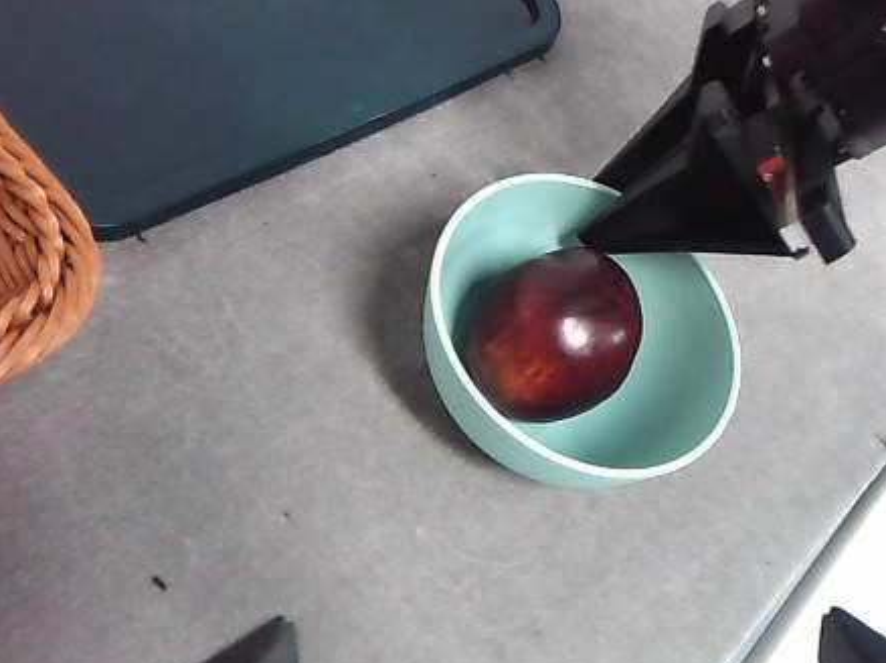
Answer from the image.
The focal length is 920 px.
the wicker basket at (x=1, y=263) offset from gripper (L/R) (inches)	left by 6
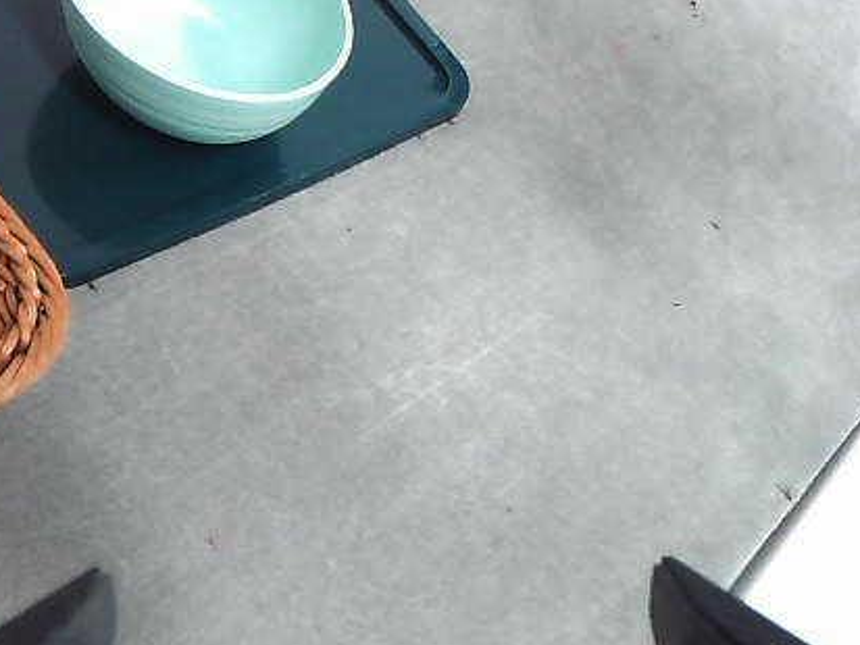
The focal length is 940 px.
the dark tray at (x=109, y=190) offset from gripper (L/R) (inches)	left by 4
